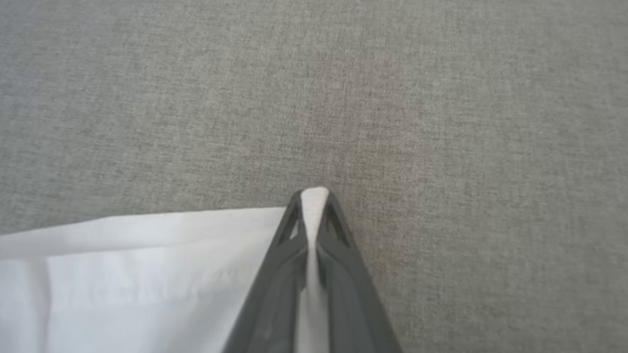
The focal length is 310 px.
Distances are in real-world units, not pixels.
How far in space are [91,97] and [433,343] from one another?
14.5cm

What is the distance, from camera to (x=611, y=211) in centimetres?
9.5

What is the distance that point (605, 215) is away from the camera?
0.309 feet

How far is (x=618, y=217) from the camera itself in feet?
0.31

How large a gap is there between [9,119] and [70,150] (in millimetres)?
33

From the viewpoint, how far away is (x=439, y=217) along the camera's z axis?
0.317 feet

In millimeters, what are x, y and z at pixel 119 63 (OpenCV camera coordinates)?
(-77, -45, 121)

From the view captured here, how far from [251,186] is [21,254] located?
7.6 cm

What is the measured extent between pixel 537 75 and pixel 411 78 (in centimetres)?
4.8

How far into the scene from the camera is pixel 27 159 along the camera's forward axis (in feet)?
0.36

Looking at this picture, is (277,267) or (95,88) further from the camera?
(95,88)

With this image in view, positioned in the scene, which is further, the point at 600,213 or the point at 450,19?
the point at 450,19

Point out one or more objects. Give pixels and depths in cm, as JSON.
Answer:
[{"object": "white sleeve", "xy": [110, 279], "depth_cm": 9.4}]

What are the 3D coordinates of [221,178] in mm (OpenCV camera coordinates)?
(-31, 1, 104)

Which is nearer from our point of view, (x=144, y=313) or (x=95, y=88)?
(x=144, y=313)

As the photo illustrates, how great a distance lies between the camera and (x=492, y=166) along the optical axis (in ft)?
0.33

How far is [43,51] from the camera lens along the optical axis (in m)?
0.13

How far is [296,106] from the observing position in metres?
0.11
